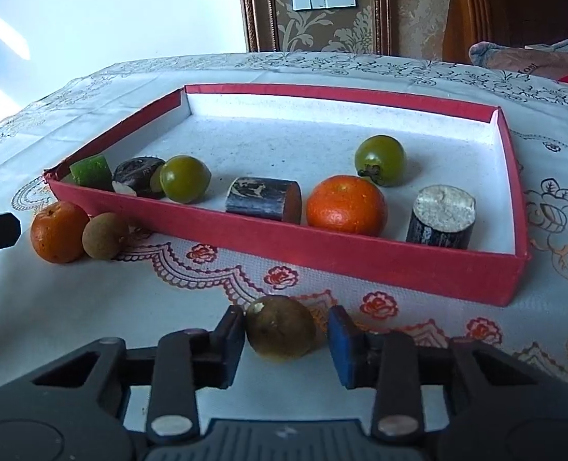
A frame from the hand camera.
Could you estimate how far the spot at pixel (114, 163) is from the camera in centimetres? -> 31.9 cm
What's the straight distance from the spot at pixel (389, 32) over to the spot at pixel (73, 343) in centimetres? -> 110.3 cm
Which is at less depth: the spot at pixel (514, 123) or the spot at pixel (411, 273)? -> the spot at pixel (411, 273)
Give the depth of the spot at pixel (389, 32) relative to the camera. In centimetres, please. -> 98.0 cm
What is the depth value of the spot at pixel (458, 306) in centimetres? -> 17.0 cm
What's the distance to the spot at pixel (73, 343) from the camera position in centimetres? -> 17.1 cm
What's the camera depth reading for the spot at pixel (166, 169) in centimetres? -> 24.9 cm
